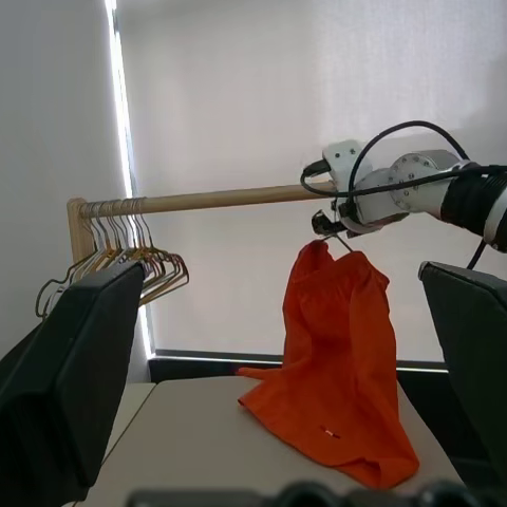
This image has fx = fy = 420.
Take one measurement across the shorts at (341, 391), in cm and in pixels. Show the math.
Actual size ~ 21.6 cm
Edge pixels: (308, 458), (388, 302)
Size in the image = sqrt((388 - 308)**2 + (458 - 302)**2) = 175 px
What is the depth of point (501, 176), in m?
0.337
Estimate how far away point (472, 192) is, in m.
0.349
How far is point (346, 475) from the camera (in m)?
0.447
